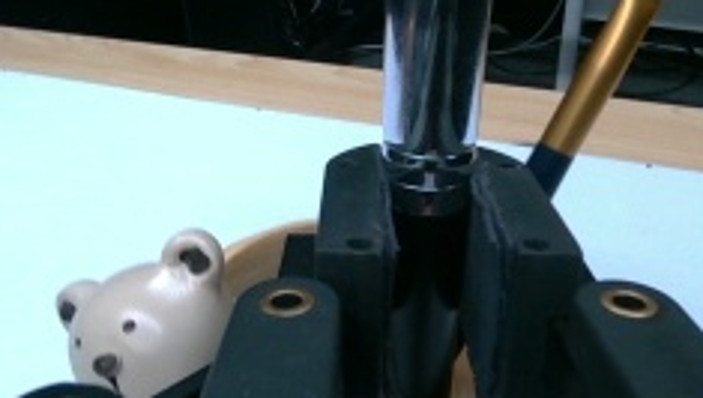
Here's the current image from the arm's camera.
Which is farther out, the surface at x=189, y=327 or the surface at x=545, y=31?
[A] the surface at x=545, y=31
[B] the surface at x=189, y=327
[A]
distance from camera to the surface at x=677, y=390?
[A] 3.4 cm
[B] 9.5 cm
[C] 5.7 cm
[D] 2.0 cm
[C]
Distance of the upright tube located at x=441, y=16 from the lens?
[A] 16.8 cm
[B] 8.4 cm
[B]
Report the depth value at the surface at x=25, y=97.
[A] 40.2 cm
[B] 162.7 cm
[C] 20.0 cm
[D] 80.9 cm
[A]
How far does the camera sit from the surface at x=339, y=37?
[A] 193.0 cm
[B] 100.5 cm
[A]
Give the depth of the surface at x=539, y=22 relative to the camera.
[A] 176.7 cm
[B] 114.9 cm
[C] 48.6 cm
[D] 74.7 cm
[A]
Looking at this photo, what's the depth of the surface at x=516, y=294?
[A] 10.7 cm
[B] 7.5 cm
[B]
